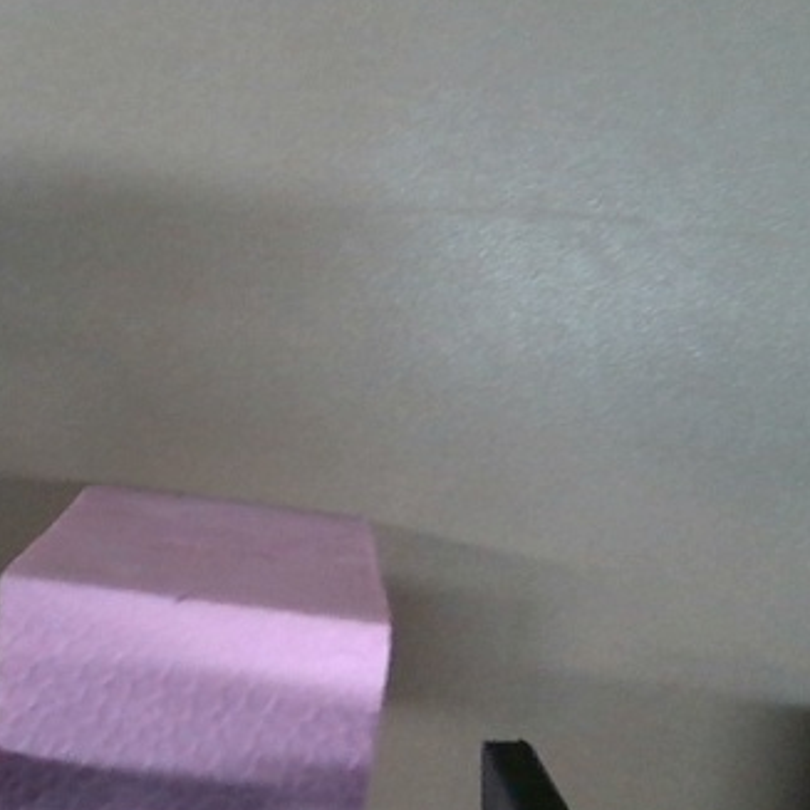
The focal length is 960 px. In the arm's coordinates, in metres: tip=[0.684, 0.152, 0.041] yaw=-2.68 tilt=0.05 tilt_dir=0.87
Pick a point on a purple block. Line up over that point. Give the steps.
Purple block: pixel (191, 660)
Where the gripper would land: (202, 759)
Offset right in the picture ~ 0.001 m
Offset up in the picture ~ 0.025 m
Picture right, in the arm's axes = (cos(yaw), sin(yaw)) = (cos(-2.68), sin(-2.68)) = (-0.895, -0.445)
Picture up, in the arm's axes = (-sin(yaw), cos(yaw)) = (0.445, -0.895)
Move = offset right * picture right + offset up * picture up = 0.001 * (-0.895, -0.445) + 0.025 * (0.445, -0.895) = (0.010, -0.023) m
Goal = tip + move = (0.684, 0.152) + (0.010, -0.023) = (0.694, 0.129) m
Length of the move = sqrt(0.010**2 + (-0.023)**2) = 0.025 m
Lined up before moving (within 0.02 m)? 0.025 >= 0.02, so no
